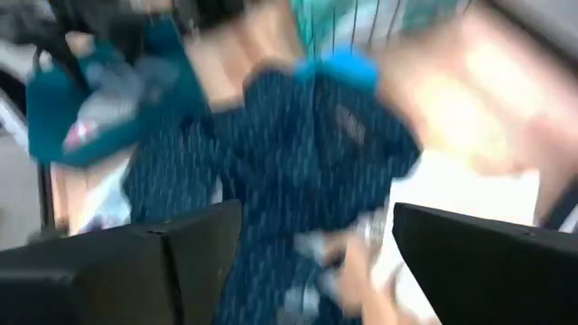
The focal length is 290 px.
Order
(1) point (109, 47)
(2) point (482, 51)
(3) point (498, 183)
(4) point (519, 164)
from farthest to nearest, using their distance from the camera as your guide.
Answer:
(1) point (109, 47) > (2) point (482, 51) > (4) point (519, 164) > (3) point (498, 183)

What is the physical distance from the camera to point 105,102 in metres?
0.42

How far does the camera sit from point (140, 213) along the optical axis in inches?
14.13

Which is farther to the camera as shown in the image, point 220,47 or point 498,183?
point 220,47

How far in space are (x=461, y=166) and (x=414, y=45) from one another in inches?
8.04

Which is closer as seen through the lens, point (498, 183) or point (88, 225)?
point (498, 183)

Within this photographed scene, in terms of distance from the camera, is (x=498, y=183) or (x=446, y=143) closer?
(x=498, y=183)

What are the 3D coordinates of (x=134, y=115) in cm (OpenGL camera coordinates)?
(-21.6, 6.9, -40.5)

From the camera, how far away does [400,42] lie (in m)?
0.45

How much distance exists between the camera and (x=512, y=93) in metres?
0.38

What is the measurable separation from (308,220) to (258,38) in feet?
1.14

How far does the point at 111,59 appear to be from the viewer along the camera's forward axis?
0.51m

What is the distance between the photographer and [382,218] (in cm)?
33.9

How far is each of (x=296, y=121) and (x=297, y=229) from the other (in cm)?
12.0

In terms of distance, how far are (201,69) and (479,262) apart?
515mm

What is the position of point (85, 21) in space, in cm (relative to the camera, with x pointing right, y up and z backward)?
(-24.4, 17.1, -34.6)

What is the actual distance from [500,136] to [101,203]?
524mm

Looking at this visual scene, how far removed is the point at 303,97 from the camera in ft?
1.11

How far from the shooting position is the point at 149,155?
370mm

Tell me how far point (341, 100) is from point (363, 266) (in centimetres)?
19.1

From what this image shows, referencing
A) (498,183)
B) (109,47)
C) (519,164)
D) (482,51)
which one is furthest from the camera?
(109,47)

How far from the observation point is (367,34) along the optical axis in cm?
42.1

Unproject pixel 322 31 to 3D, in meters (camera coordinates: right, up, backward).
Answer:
(0.047, 0.187, -0.410)
